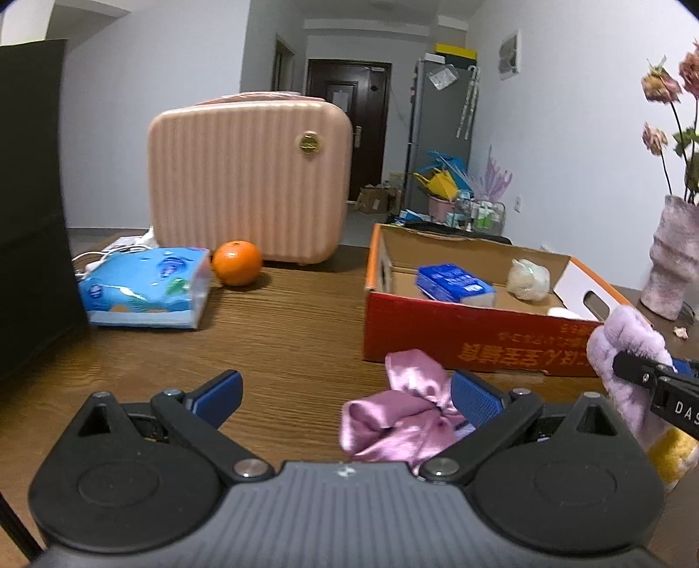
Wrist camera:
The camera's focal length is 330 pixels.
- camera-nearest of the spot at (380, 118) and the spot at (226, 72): the spot at (226, 72)
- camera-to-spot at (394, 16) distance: 3.07 metres
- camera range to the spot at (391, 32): 3.37 metres
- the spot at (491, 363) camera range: 0.28 metres
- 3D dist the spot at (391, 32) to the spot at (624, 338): 4.81 metres
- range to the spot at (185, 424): 0.07 metres
